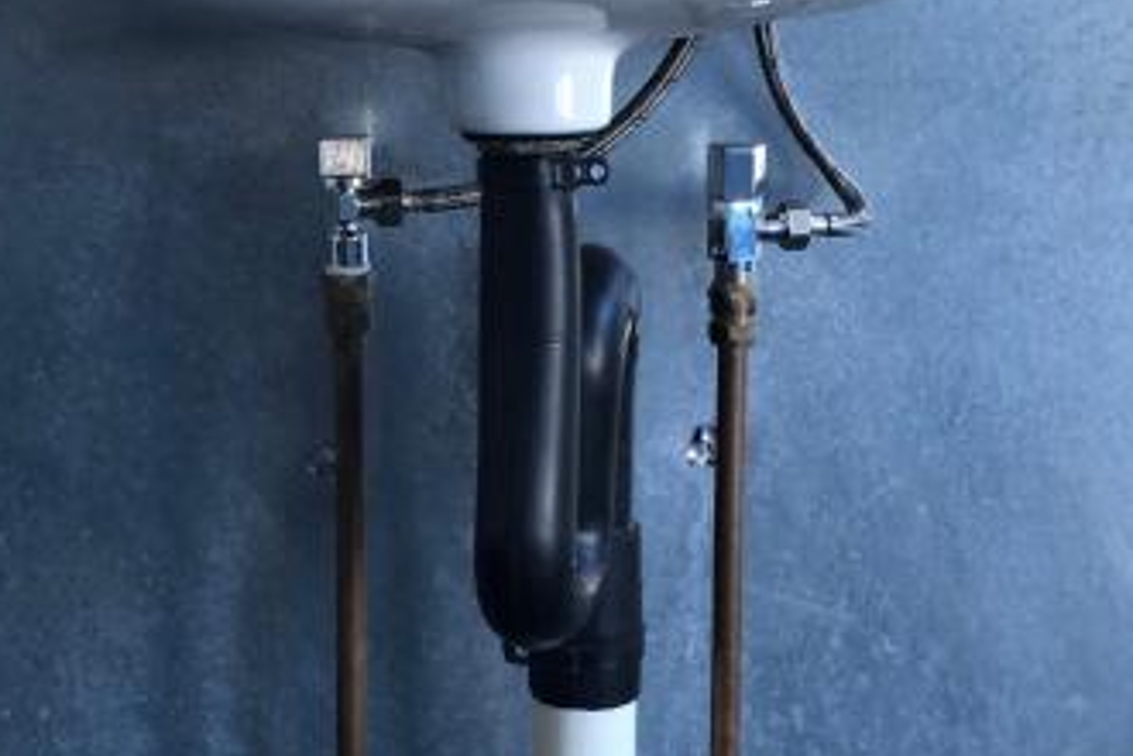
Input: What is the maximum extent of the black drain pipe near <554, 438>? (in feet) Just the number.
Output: 0.8
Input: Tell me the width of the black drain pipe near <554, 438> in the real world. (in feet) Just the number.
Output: 0.2
